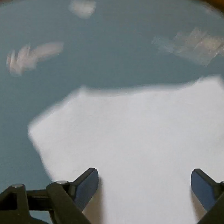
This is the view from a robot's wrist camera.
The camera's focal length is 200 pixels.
Question: I want to know how far the white garment at (147,131) is from the camera. Answer in cm.
Answer: Looks like 21.4 cm.

Question: I'm checking: the spot at pixel (92,147) further than 8.6 cm from the camera? (Y/N)
Answer: Y.

Question: Need the closer of the spot at pixel (16,113) and the spot at pixel (141,76) to the camera.
Answer: The spot at pixel (16,113), it seems.

Question: hey which is further back, the spot at pixel (27,26) or the spot at pixel (142,127)
Answer: The spot at pixel (27,26) sits farther back.

Question: How far does the spot at pixel (97,204) lie from the point of view of this shot, in cm?
Answer: About 15.6 cm.

